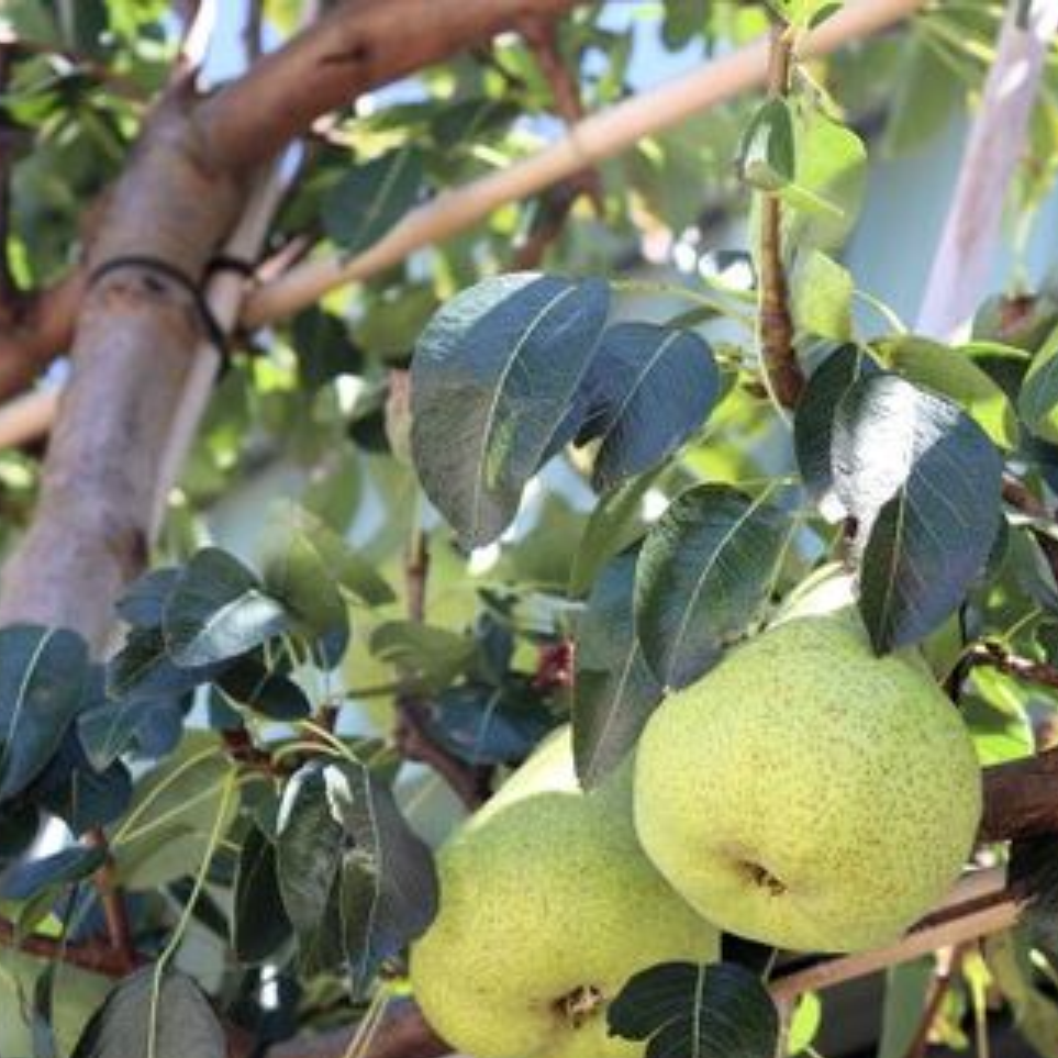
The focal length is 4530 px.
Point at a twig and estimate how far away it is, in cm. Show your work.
Position in the image: (772, 258)
Edge pixels: (776, 21), (782, 407)
Apparent size = √((782 − 776)² + (407 − 21)²) = 386 px
Physical size ≈ 8.5 cm
Depth = focal length × physical size / apparent size = 4530 × 8.5 / 386 = 99.8 cm
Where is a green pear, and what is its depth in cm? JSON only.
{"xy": [548, 924], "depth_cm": 104.9}
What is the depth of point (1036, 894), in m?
1.038
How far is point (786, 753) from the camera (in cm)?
96.2
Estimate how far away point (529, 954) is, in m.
1.050
